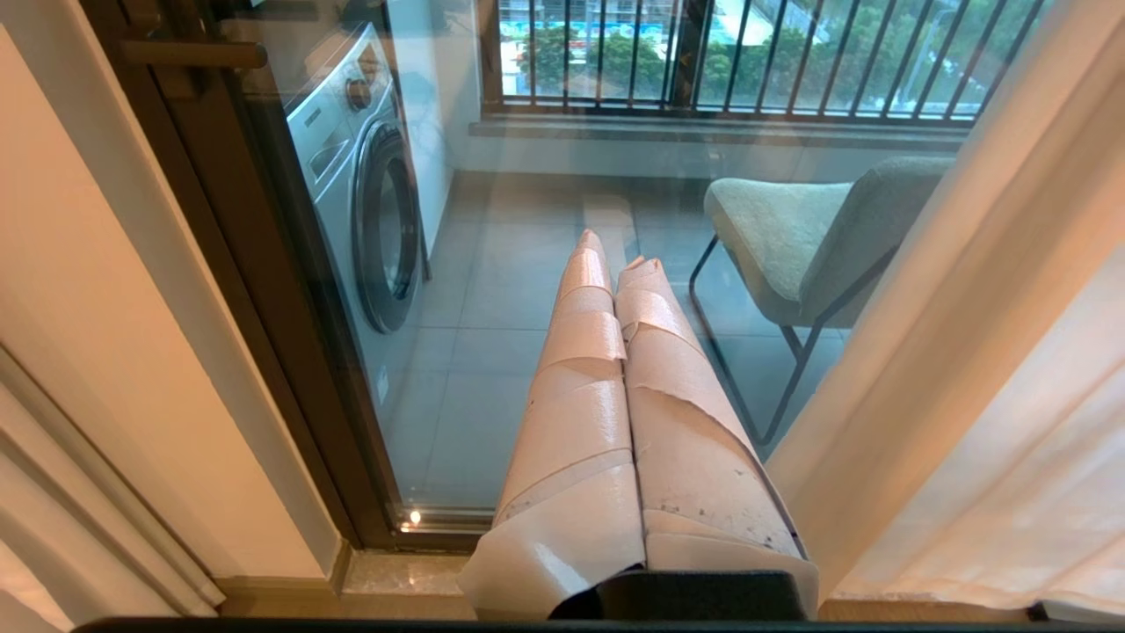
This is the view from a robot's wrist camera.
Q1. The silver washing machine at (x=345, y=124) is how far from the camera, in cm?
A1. 59.4 centimetres

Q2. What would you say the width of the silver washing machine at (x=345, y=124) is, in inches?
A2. 4.7 inches

